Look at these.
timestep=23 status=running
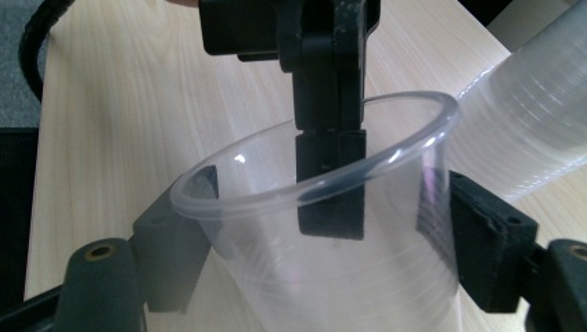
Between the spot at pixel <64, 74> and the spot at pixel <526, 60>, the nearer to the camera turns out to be the spot at pixel <526, 60>.
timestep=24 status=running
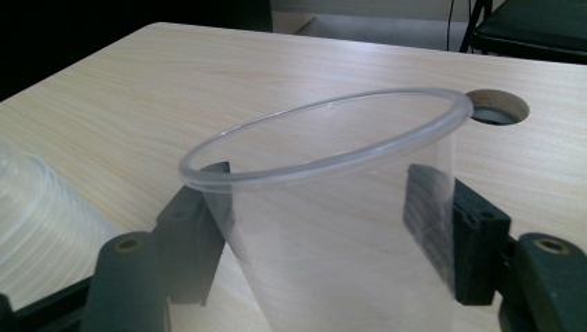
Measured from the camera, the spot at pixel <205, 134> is 27.7 cm away.
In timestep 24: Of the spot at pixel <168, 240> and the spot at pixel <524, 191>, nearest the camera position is the spot at pixel <168, 240>.
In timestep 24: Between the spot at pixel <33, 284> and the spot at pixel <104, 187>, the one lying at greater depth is the spot at pixel <104, 187>.
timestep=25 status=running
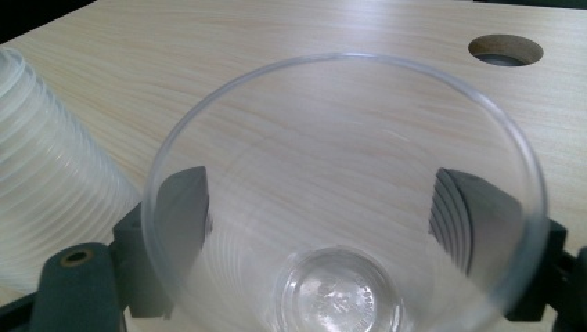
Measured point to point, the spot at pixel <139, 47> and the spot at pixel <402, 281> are 34.2 cm apart.
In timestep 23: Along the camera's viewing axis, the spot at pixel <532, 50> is 14.5 cm out.
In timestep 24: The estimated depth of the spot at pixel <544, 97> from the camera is 24.3 cm.
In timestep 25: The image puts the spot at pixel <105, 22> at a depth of 39.0 cm.
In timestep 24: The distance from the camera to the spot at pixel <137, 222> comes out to 21.6 cm.
